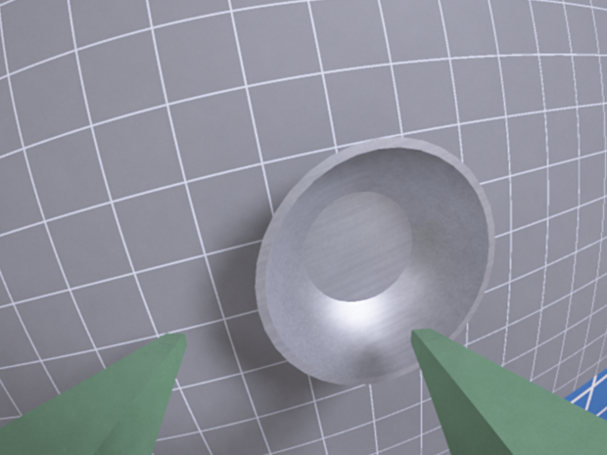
Question: camera to the bowl at (374, 259) distance pls
I need it in centimeters. A rough figure will do.
Answer: I'd estimate 15 centimetres.

Question: camera to point (157, 320) distance pls
I need it in centimeters. A rough figure will do.
Answer: I'd estimate 14 centimetres.

Question: camera to point (383, 197) distance pls
I need it in centimeters. A rough figure will do.
Answer: I'd estimate 14 centimetres.

Question: camera to point (336, 408) distance pls
I need it in centimeters. A rough figure will do.
Answer: I'd estimate 17 centimetres.

Question: camera to point (291, 91) distance pls
I need it in centimeters. A rough figure will do.
Answer: I'd estimate 13 centimetres.

